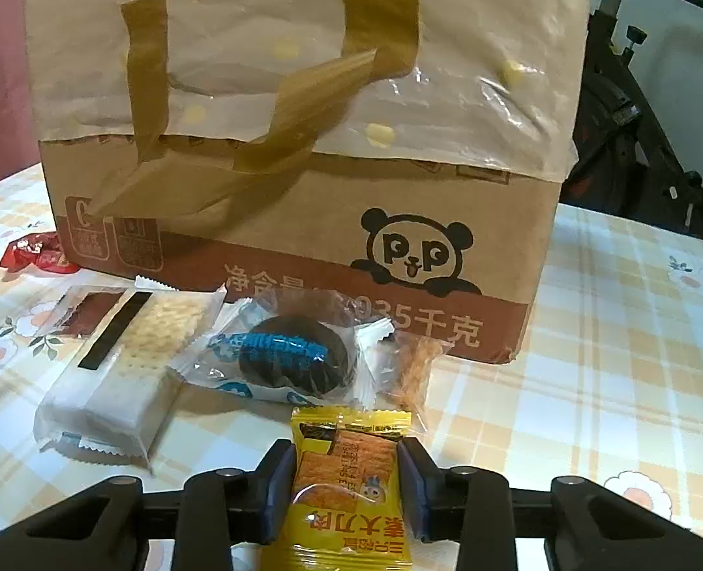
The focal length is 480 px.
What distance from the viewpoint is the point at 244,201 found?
0.702ft

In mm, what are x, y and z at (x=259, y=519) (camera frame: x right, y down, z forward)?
(-18, 45, 84)

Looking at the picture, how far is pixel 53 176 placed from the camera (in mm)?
255

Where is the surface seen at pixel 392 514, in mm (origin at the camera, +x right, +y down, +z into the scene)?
(11, 62, 121)

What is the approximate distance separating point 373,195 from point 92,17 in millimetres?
169

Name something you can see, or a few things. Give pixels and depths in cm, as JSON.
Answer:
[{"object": "exercise bike", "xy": [625, 123], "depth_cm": 100.8}, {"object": "yellow snack packet", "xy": [348, 507], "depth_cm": 12.2}, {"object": "tall cardboard box", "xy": [309, 95], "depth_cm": 14.8}, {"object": "white cracker bar", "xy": [120, 377], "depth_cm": 17.2}]

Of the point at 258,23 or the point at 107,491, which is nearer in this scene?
the point at 107,491

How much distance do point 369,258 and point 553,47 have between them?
0.114 m

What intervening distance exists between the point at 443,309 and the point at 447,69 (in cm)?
9.9

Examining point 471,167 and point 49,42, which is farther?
point 49,42

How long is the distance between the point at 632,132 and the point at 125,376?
124.0 centimetres

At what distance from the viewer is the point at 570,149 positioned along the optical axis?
0.163m

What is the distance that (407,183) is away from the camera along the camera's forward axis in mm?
185

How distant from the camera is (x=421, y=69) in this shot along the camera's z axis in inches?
6.27

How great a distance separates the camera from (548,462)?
16.2cm

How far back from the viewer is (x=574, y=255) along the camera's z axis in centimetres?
31.6

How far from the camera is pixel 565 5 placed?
131 mm

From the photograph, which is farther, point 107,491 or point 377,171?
point 377,171
